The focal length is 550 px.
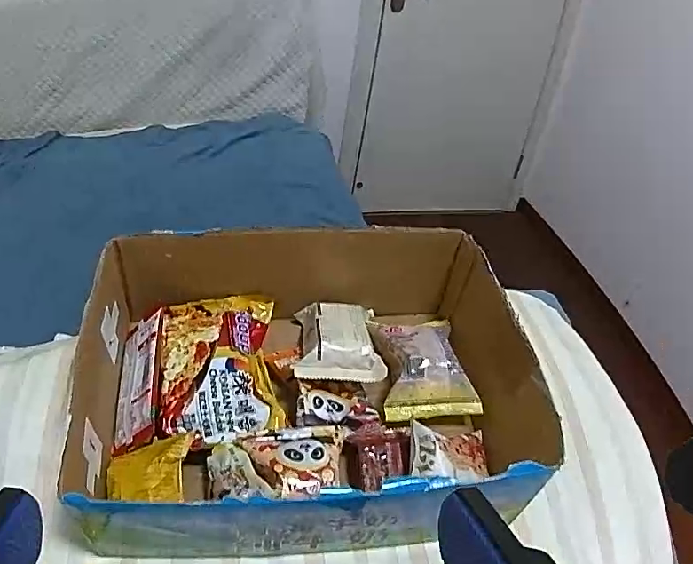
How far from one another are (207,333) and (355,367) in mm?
130

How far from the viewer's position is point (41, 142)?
1.345m

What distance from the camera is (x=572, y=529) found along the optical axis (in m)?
0.410

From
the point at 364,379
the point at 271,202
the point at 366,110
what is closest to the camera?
the point at 364,379

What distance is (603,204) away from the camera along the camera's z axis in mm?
1961

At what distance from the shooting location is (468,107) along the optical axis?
2021 mm

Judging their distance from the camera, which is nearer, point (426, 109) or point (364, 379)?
point (364, 379)

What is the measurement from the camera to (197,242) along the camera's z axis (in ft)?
1.505

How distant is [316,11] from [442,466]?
5.177ft

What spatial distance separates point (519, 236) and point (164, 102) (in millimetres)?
1546

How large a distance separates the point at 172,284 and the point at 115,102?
4.053ft

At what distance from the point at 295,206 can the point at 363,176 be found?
33.70 inches

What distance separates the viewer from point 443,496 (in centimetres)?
32.4

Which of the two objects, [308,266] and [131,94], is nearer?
[308,266]

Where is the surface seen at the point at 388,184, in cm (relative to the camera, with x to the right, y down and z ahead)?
(17.2, -38.6, 214.6)

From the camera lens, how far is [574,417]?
490mm

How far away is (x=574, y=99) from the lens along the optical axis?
2008 mm

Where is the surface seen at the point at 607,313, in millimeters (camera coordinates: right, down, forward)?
(1051, 97, 2002)

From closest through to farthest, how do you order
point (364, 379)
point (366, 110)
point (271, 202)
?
1. point (364, 379)
2. point (271, 202)
3. point (366, 110)

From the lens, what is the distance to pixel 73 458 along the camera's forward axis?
0.301m

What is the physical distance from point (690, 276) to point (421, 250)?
155.1 cm

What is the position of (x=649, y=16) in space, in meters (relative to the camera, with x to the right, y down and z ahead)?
(1.117, -0.948, 1.559)
